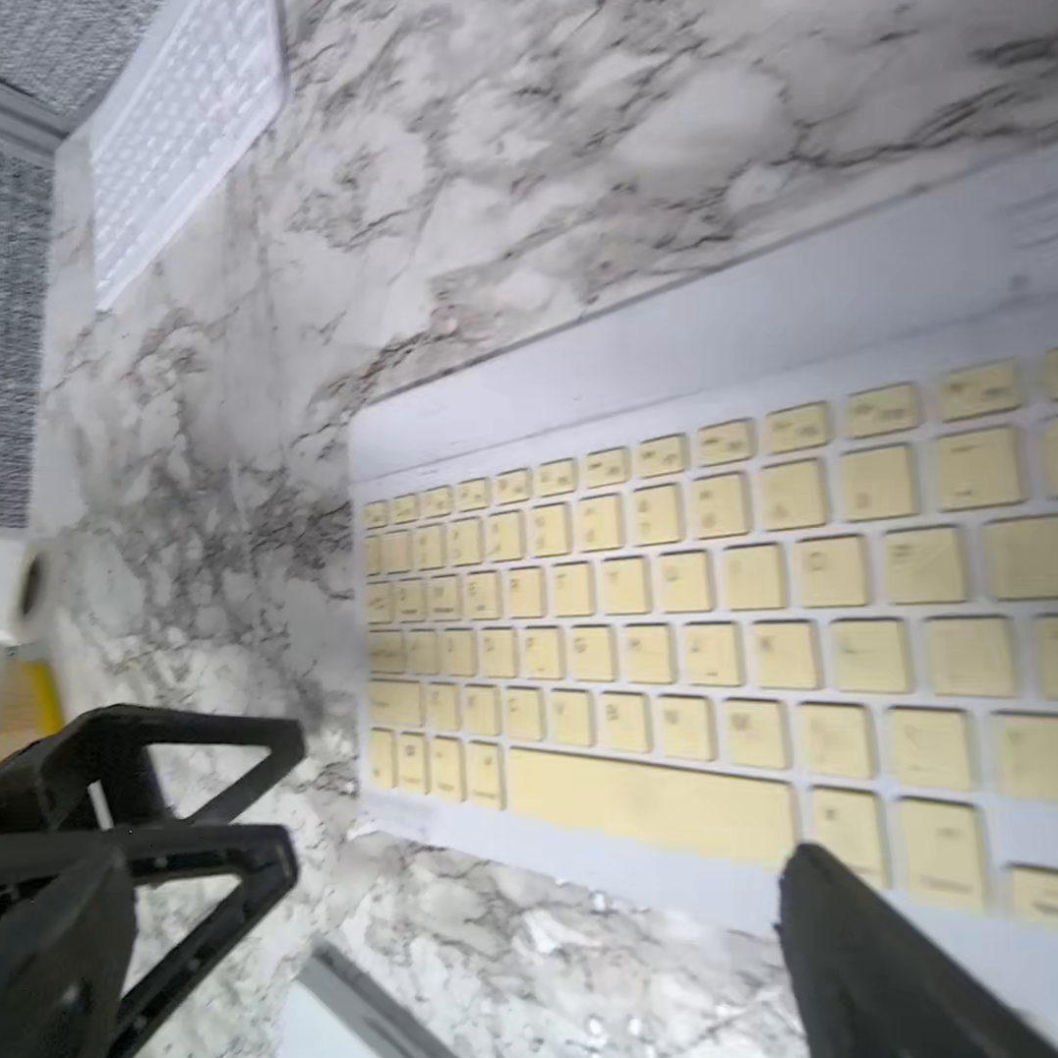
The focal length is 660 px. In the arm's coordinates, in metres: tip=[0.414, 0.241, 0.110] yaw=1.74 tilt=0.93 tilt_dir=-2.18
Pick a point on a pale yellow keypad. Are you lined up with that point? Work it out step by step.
Pale yellow keypad: pixel (941, 833)
Spot straight below the gripper: (735, 778)
Gap right in the image ≈ 0.043 m
Gap up in the image ≈ -0.003 m
Image right, in the arm's axes = (cos(yaw), sin(yaw)) = (cos(1.74), sin(1.74)) = (-0.168, 0.986)
Image up, in the arm's axes = (-sin(yaw), cos(yaw)) = (-0.986, -0.168)
Move = gap right × image right + gap up × image up = 0.043 × (-0.168, 0.986) + (-0.003) × (-0.986, -0.168) = (-0.004, 0.043) m
Target = tip + move = (0.414, 0.241) + (-0.004, 0.043) = (0.410, 0.284) m
Distance to move = √((-0.004)² + 0.043²) = 0.043 m
Lined up (within 0.02 m)? 0.043 ≥ 0.02, so no
